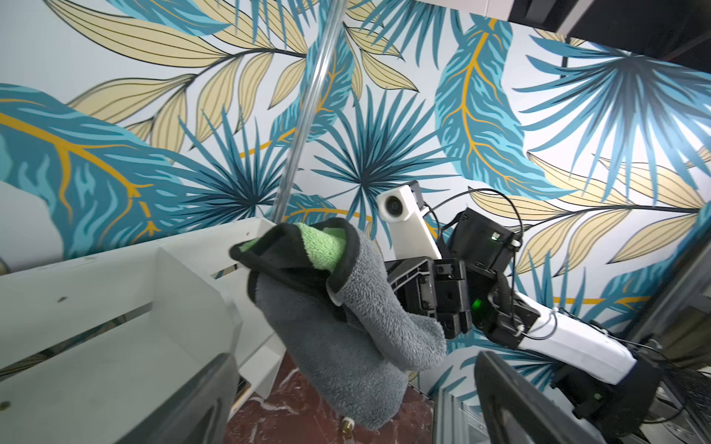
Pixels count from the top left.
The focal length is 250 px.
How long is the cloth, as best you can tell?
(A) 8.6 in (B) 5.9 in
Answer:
B
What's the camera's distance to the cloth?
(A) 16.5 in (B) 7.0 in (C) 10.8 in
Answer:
B
